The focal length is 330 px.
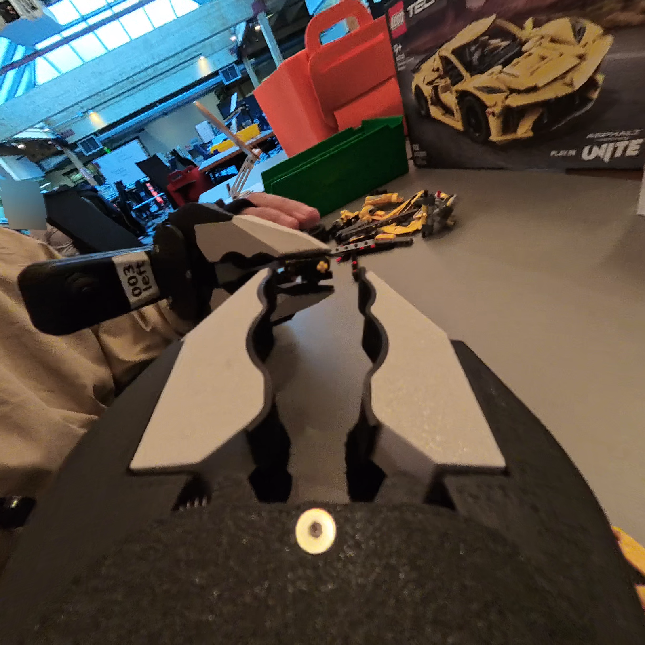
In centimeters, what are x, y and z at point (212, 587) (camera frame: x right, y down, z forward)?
(-1.5, 3.5, 4.6)

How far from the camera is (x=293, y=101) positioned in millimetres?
769

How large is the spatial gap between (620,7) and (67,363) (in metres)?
0.629

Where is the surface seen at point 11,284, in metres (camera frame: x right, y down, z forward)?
(-0.314, -0.042, 0.325)

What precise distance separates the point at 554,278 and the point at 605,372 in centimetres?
10.4

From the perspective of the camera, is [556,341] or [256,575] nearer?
[256,575]

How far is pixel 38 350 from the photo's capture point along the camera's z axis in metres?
0.324

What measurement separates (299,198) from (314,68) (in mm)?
326

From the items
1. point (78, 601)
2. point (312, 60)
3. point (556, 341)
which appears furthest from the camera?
point (312, 60)

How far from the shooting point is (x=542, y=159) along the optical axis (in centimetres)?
41.5

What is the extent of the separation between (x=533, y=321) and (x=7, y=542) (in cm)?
43.3

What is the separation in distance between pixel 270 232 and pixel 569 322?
22.4 centimetres

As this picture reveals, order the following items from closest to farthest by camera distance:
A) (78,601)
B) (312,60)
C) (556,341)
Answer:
(78,601), (556,341), (312,60)

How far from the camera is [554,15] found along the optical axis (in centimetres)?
32.1

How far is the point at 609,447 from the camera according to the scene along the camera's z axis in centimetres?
17.4

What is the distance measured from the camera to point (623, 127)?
327 mm

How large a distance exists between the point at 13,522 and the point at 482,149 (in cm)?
67.5

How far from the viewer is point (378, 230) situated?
1.578 ft

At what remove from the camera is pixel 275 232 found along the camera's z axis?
17.6 cm

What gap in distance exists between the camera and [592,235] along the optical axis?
29.7cm

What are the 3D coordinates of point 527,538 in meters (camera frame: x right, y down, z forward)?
(0.033, 0.034, 0.054)

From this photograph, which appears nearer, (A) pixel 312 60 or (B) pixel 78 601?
(B) pixel 78 601
